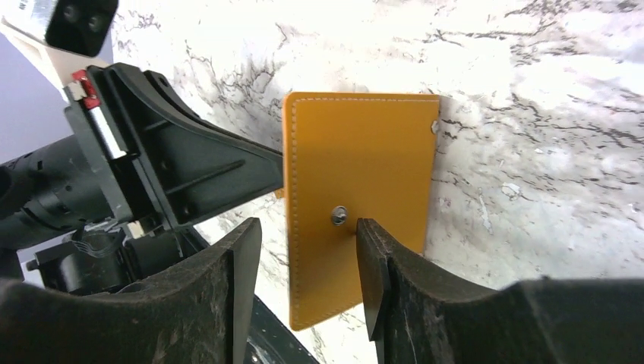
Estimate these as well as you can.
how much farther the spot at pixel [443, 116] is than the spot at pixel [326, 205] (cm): 2.9
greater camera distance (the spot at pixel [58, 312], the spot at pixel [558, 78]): spot at pixel [558, 78]
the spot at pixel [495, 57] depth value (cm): 14.5
